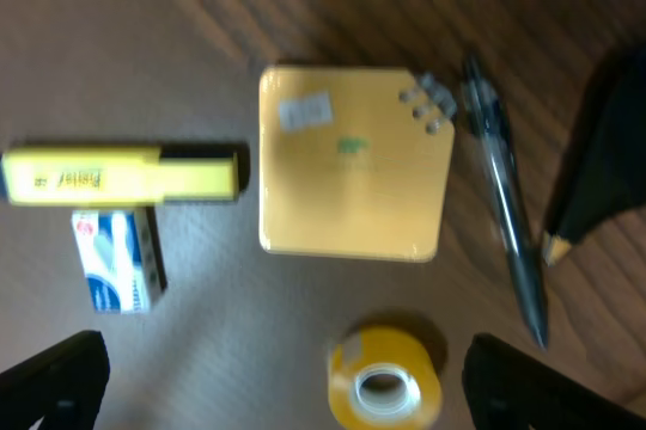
Question: Give me the fingertip distance to the pen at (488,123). Reply in plain English.
Answer: The fingertips are 0.128 metres from the pen.

Question: how do i move the hand so it points straight at the yellow spiral-bound notebook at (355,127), left/right and up/down
Reply in plain English.
Answer: Move 0.031 metres to the right and 0.034 metres up.

Question: What's the lateral misalignment of the yellow highlighter relative to the jaws? Reply in plain English.
Answer: Roughly 0.074 metres to the left.

Question: Which way should the end effector shift to line up with the yellow tape roll, left or right? Reply in plain English.
Answer: Right.

Question: Range to the yellow highlighter? Reply in plain English.
Answer: Roughly 0.173 metres.

